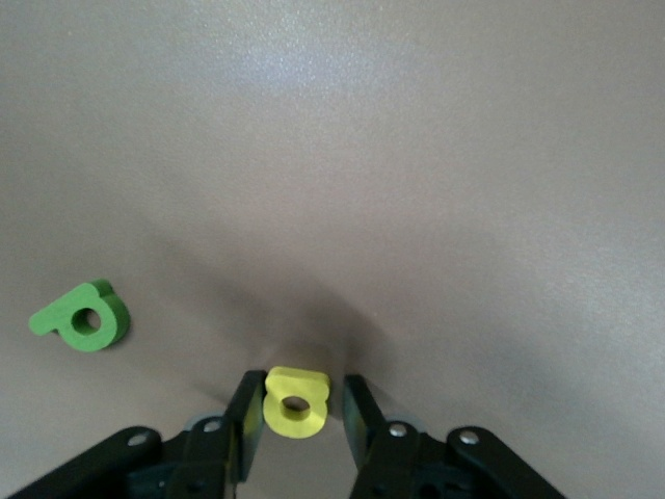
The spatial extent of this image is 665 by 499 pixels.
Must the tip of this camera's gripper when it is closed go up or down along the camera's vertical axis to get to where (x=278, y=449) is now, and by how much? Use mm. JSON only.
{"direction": "down", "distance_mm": 20}

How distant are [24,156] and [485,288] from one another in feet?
0.577

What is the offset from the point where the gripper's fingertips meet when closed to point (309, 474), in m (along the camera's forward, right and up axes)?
(-0.001, 0.000, -0.031)

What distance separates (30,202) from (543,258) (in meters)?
0.190

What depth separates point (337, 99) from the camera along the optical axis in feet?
0.452

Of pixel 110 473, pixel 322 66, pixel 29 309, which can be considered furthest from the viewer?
pixel 29 309

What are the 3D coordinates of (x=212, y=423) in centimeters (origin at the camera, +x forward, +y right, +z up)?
(11.9, -3.7, -5.1)

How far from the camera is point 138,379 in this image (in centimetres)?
16.0

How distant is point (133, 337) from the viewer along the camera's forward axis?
157 millimetres

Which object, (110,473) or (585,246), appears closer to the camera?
(110,473)

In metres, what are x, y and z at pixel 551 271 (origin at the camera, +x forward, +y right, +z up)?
(0.143, 0.078, -0.007)

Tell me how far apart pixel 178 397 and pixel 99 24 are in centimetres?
14.0

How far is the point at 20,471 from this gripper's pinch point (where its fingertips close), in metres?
0.128

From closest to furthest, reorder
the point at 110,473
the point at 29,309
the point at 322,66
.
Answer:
the point at 110,473 → the point at 322,66 → the point at 29,309

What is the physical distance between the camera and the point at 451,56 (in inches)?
5.25

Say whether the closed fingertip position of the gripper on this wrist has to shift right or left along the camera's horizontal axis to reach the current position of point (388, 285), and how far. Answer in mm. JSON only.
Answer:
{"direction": "right", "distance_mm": 30}

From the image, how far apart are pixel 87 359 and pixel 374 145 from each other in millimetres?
140

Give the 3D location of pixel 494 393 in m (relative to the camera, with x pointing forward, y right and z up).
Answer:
(0.152, 0.060, -0.054)

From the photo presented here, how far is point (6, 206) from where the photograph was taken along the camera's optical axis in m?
0.150

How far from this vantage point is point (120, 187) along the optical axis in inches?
5.78

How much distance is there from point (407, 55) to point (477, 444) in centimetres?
12.1

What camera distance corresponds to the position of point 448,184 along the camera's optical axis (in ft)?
0.461

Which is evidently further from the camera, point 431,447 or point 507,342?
point 507,342

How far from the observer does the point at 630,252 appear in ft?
0.461

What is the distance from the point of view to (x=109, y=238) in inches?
5.92

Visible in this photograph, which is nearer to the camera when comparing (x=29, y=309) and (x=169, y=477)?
(x=169, y=477)

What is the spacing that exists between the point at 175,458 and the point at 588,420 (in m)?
0.147
